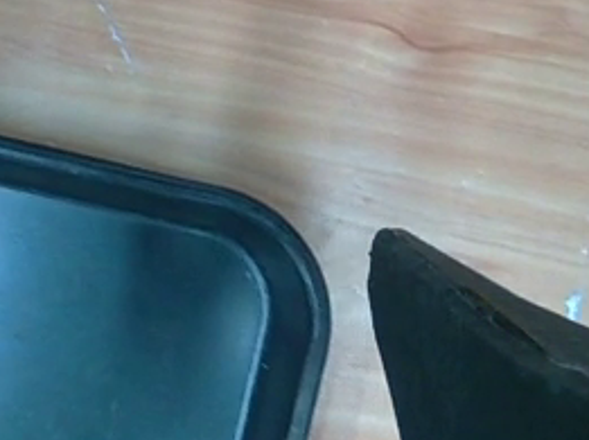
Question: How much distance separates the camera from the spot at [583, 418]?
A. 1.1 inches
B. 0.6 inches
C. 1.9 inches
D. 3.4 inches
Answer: D

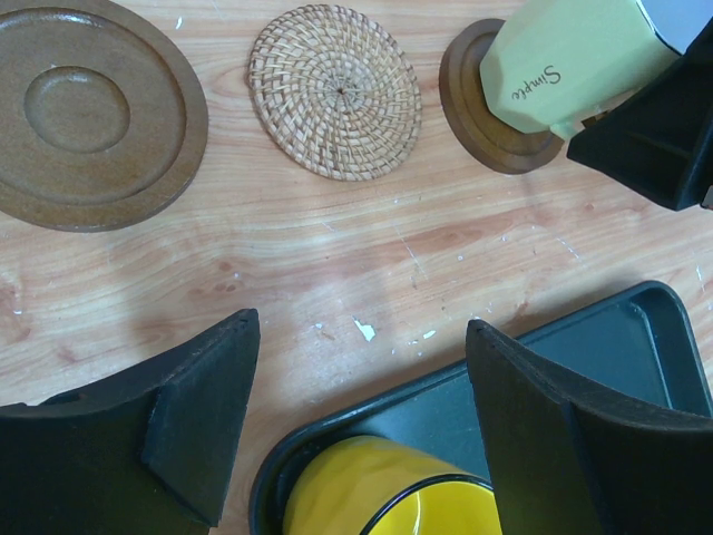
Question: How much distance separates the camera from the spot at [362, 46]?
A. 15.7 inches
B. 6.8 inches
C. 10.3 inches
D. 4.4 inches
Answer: C

